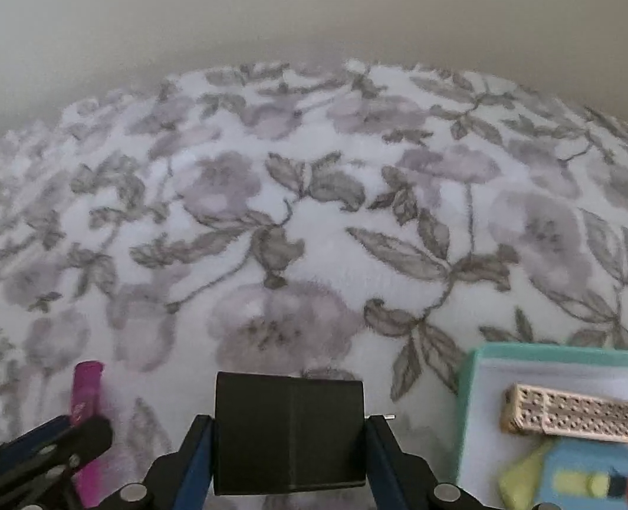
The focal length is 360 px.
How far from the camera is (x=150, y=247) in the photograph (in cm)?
22.2

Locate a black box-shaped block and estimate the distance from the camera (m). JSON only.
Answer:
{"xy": [289, 432], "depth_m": 0.106}

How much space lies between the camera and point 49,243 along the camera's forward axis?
0.250 metres

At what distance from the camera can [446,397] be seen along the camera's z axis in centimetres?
15.0

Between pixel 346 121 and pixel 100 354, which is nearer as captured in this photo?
pixel 100 354

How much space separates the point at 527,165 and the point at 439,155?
6.8cm

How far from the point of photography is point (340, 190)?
22.1 centimetres

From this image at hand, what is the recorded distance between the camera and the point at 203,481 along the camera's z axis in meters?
0.085

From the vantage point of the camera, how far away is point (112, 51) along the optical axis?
38.0 cm

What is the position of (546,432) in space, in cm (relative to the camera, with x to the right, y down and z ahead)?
(10.1, 6.8, 11.7)

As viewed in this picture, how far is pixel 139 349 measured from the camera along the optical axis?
0.596 ft

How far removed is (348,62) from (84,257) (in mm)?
296

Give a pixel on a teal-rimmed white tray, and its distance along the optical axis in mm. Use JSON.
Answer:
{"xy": [467, 384], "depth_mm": 128}

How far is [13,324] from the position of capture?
0.680 ft

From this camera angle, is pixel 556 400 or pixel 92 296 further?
pixel 92 296

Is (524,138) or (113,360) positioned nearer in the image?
(113,360)

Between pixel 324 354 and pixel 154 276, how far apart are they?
0.115 meters

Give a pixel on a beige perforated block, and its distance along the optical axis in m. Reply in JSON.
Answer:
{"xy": [574, 411], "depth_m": 0.120}

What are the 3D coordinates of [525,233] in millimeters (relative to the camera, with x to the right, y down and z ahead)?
(125, -19, 191)

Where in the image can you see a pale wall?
(279, 1)

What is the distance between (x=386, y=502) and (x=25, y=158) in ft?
1.761
